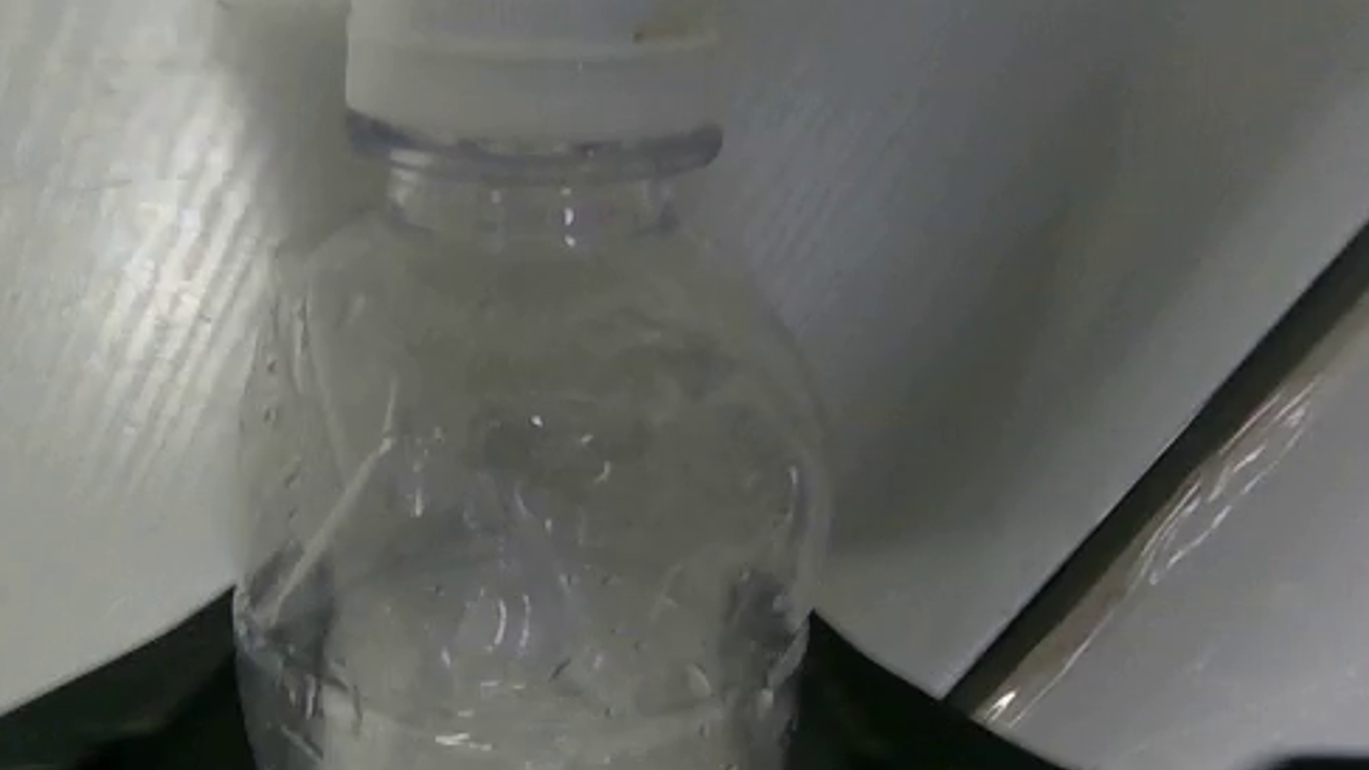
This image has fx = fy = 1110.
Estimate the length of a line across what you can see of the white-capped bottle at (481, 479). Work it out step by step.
Real size ≈ 8.0 cm
Edge pixels: (243, 469), (827, 494)
Apparent size = sqrt((827 - 243)^2 + (494 - 469)^2) = 585 px
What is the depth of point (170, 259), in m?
0.135
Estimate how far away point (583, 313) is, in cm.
12.1
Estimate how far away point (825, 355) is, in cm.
14.4
